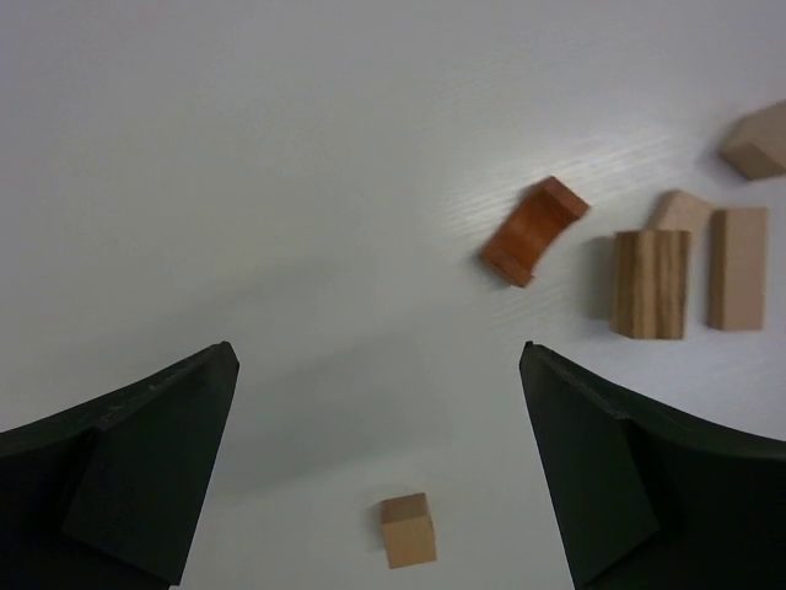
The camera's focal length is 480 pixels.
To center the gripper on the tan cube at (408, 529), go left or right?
right
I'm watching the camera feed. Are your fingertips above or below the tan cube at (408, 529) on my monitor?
above
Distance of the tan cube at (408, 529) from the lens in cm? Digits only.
28.6
